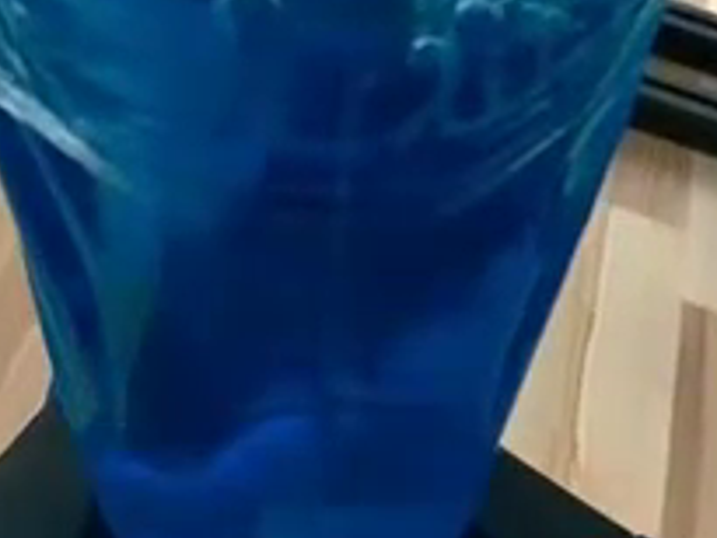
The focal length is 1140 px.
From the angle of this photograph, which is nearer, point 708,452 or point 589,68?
point 589,68

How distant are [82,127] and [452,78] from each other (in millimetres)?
18

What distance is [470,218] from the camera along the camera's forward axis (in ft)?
0.20

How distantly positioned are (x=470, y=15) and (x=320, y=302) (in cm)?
1.6

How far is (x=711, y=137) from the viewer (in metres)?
0.56

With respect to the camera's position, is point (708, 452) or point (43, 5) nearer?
point (43, 5)

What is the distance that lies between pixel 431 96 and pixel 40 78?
19 millimetres

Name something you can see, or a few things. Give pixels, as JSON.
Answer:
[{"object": "clear bottle", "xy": [295, 207]}]

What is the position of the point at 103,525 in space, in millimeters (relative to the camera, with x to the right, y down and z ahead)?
(-17, 17, 74)

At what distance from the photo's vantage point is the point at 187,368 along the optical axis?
61 mm

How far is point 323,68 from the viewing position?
0.05 metres

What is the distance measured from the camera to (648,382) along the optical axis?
0.47 meters

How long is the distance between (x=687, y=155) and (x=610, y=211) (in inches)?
2.38

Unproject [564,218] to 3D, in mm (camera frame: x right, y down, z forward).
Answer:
(11, -3, 63)

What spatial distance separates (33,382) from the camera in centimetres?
39.3

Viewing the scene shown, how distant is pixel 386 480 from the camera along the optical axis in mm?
69

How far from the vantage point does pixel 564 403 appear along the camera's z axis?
18.02 inches
